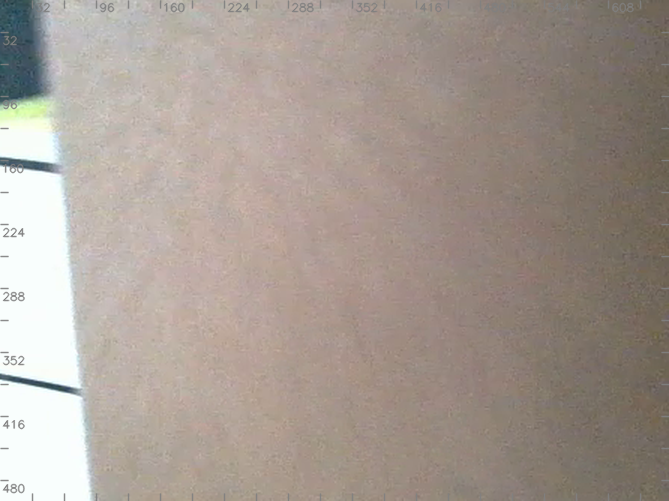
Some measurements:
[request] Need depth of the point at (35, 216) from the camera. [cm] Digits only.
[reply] 25.3
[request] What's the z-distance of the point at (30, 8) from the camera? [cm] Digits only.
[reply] 13.1
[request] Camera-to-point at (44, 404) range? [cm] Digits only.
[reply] 27.8
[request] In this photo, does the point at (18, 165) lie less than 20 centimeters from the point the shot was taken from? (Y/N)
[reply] N
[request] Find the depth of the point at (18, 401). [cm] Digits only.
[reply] 28.2
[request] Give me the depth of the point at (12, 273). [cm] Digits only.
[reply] 26.3
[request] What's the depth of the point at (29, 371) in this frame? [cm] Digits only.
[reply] 27.5
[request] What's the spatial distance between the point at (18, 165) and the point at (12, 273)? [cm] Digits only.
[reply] 4.8
